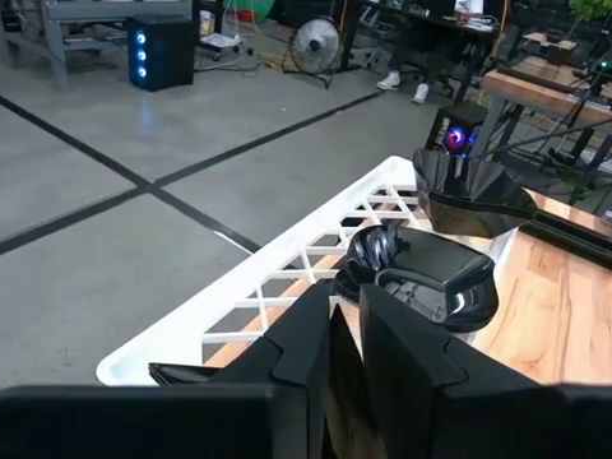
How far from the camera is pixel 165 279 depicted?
5.440 feet

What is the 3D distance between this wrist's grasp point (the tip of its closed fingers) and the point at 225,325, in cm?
16.0

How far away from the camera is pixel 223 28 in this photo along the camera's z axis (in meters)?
4.939

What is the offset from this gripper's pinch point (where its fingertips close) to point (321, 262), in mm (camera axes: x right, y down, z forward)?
(1, 3, 192)

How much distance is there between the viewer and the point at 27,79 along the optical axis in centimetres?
309.0

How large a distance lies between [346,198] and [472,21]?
4.188 meters

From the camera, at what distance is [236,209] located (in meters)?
2.154

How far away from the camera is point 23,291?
1487 mm

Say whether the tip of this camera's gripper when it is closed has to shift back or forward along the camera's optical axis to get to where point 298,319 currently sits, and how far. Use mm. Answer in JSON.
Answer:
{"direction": "back", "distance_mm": 27}

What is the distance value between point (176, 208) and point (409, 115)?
8.959 feet

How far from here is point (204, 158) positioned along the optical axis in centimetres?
254.7

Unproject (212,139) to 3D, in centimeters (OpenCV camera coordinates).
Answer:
(-63.0, -60.3, 278.7)

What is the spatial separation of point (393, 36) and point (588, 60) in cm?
278.0

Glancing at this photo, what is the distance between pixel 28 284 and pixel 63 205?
1.748 feet

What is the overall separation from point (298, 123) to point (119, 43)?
1691 mm

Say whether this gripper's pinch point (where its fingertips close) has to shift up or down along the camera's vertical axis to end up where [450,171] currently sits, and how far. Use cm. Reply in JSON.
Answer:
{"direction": "up", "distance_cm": 7.0}

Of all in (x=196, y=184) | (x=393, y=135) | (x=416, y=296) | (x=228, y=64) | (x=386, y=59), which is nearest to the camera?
(x=416, y=296)

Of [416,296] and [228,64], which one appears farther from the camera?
[228,64]

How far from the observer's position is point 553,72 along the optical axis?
79.82 inches

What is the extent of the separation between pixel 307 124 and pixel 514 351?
3.028 m

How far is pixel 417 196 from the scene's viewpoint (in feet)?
1.205

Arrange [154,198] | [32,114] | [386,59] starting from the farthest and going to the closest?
1. [386,59]
2. [32,114]
3. [154,198]

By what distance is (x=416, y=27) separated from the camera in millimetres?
4205

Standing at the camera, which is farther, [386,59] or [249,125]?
[386,59]

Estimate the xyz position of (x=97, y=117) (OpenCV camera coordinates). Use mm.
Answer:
(-1392, -745, 2759)

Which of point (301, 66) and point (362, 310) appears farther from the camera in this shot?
point (301, 66)

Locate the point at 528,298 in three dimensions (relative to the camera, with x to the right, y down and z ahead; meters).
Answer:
(0.296, 0.093, 0.543)
